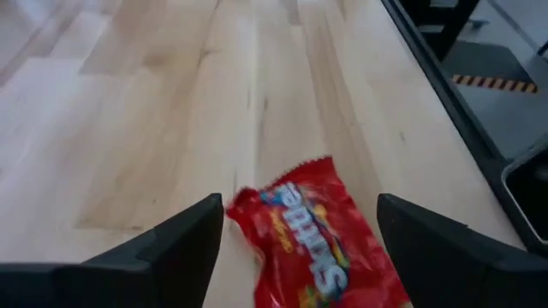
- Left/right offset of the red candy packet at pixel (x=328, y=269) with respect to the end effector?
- 1.2 cm to the right.
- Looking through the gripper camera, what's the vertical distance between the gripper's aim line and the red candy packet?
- 3.2 cm down.
